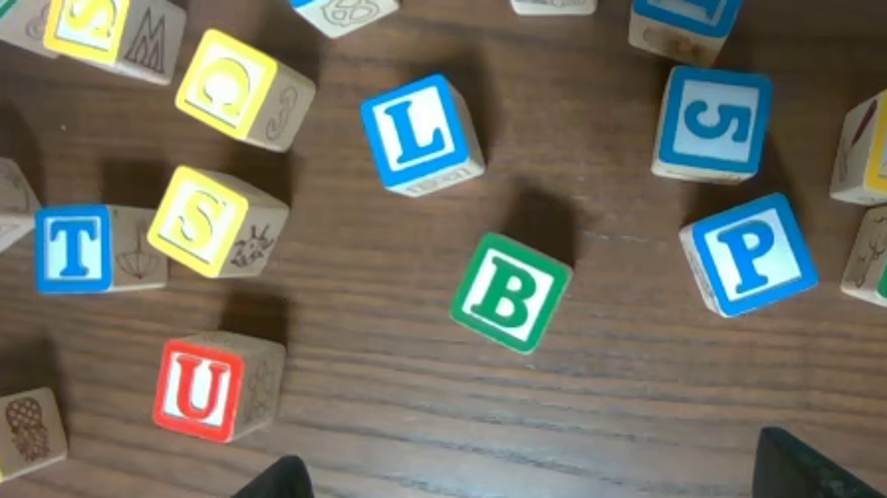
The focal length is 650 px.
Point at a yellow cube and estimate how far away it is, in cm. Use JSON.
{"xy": [217, 225], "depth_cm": 21.8}
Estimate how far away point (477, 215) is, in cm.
23.5
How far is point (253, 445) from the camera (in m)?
0.248
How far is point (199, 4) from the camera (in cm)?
25.0
